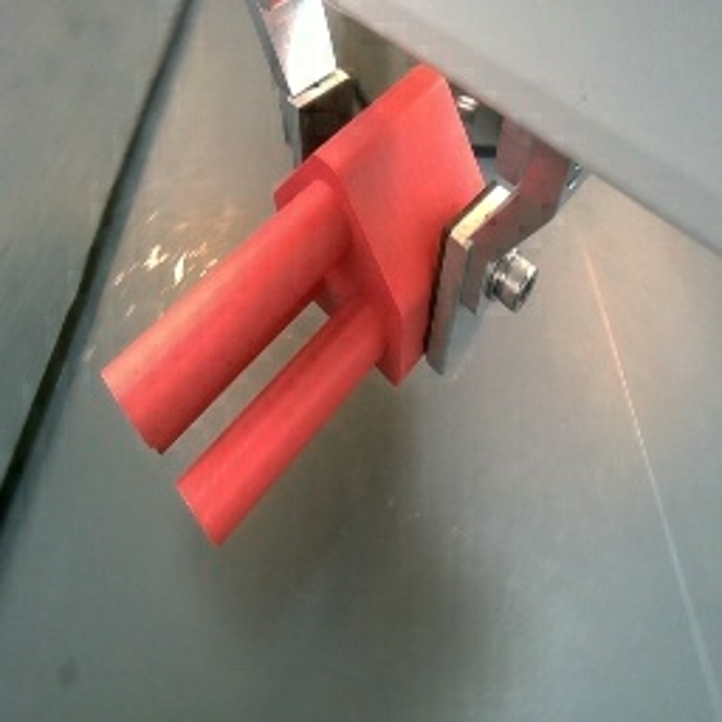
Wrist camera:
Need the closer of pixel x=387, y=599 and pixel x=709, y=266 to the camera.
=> Pixel x=387, y=599.
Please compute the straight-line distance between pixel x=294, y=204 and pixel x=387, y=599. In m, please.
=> Around 0.105 m.
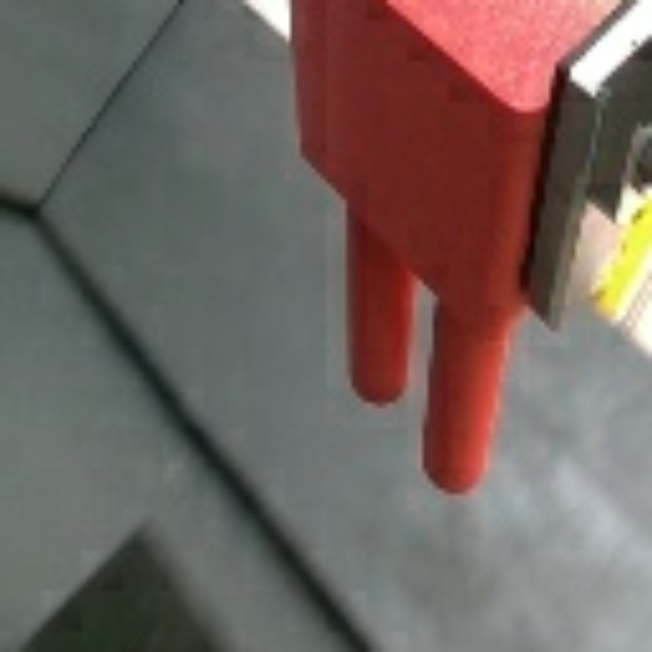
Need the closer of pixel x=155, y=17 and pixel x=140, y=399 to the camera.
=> Pixel x=140, y=399.
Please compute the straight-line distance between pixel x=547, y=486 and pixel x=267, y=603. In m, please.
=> Around 0.138 m.
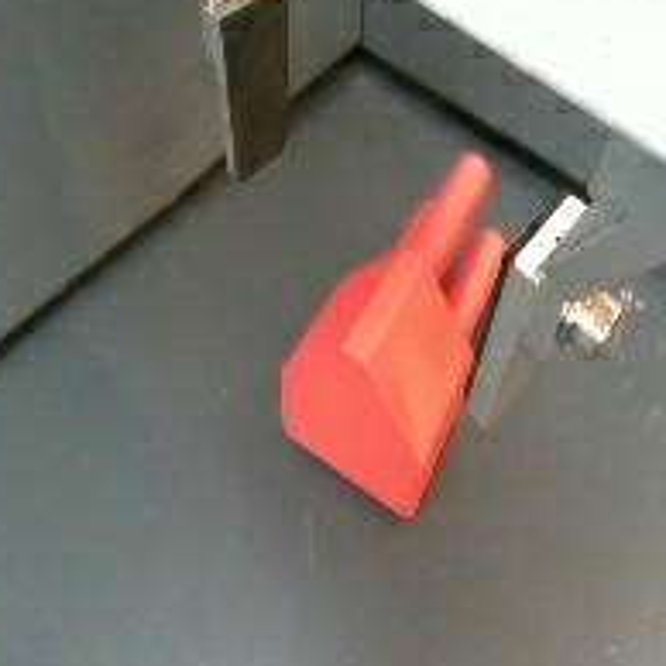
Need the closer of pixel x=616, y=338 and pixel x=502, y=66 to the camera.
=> Pixel x=616, y=338.
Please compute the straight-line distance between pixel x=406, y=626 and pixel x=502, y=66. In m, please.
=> Around 0.209 m.
